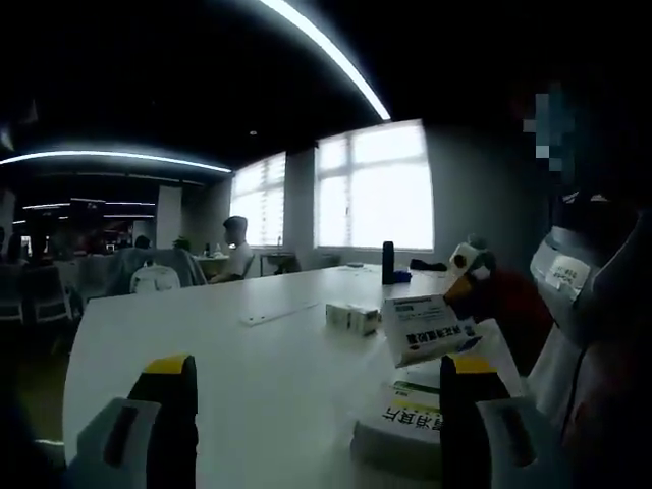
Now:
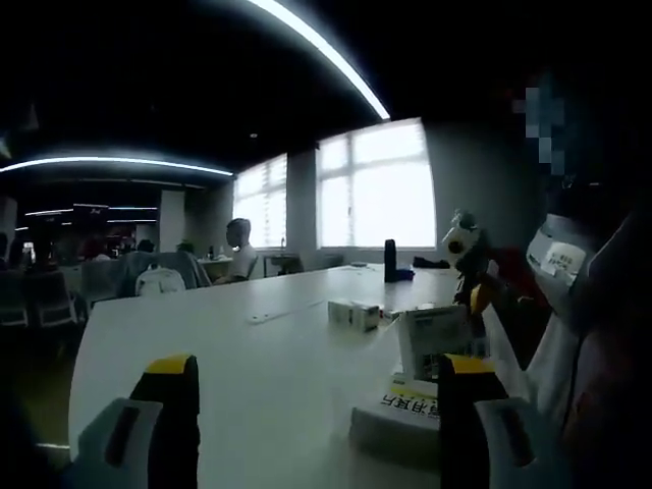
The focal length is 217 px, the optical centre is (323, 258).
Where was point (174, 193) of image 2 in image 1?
[172, 188]
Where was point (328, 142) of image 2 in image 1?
[327, 141]
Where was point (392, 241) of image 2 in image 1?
[391, 244]
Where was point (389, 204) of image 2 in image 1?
[387, 205]
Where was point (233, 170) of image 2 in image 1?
[232, 167]
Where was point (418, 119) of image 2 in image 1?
[418, 121]
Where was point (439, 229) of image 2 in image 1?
[437, 232]
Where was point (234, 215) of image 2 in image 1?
[231, 212]
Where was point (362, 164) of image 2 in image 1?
[361, 164]
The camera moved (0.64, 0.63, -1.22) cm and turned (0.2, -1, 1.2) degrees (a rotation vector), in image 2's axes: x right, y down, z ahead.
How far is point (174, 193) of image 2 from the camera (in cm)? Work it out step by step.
Same point in image 1: (172, 188)
Lens distortion: too large to triangulate
Estimated depth: about 494.0 cm
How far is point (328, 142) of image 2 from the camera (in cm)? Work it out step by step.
Same point in image 1: (327, 141)
Lens distortion: too large to triangulate
Estimated depth: about 313.3 cm
